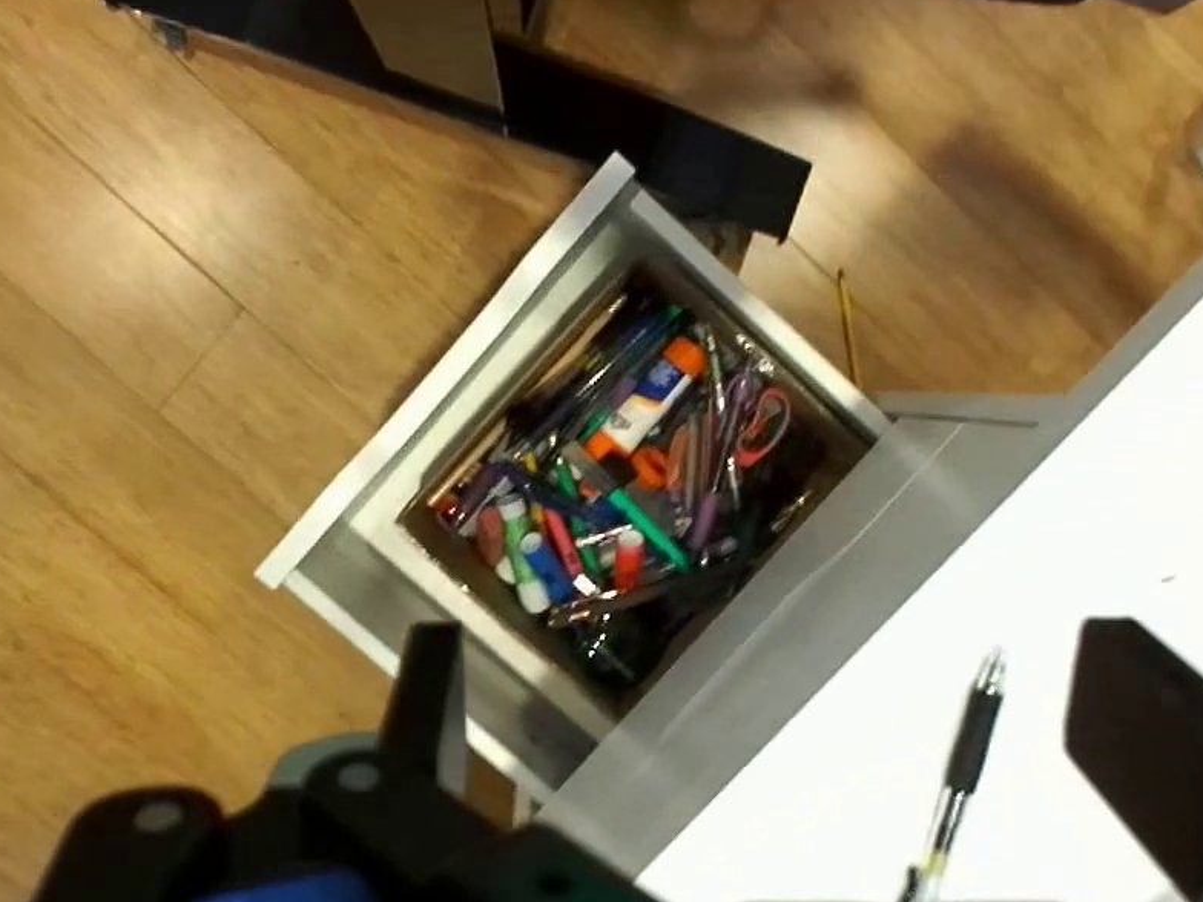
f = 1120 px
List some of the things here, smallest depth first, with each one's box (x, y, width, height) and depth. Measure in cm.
1. glue stick: [586, 337, 121, 123]; 72.7 cm
2. red scissors: [732, 387, 61, 82]; 73.0 cm
3. open drawer: [258, 158, 632, 640]; 79.0 cm

